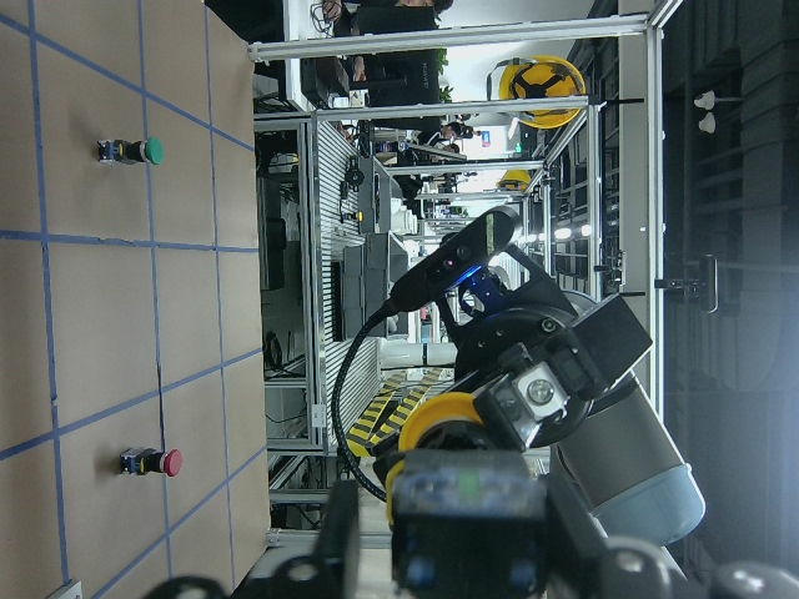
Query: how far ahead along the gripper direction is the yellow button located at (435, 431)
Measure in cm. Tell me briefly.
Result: 6.9 centimeters ahead.
